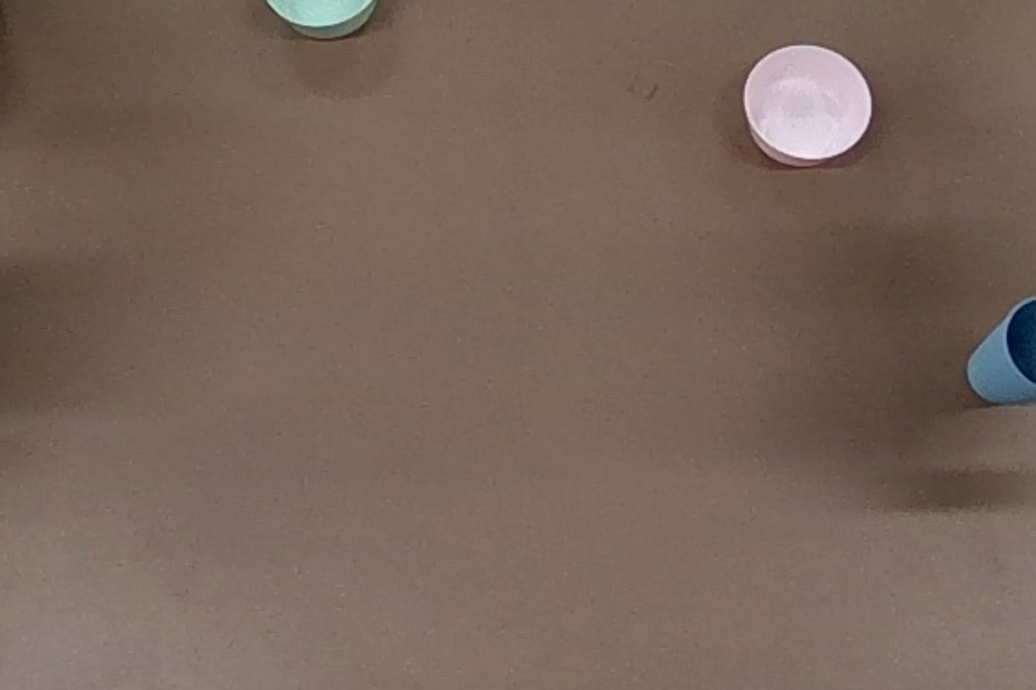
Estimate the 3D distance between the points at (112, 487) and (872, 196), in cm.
75.4
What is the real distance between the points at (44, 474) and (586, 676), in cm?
51.0
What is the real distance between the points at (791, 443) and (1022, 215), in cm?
32.3
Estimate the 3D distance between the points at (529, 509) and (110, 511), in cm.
37.1
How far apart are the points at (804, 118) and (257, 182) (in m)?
0.54
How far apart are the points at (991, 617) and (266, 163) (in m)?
0.77
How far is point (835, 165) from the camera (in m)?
1.17
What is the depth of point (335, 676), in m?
1.01
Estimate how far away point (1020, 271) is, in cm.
112.4
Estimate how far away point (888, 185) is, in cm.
116.8
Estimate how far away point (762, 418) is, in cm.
107.8
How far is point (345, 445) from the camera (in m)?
1.08
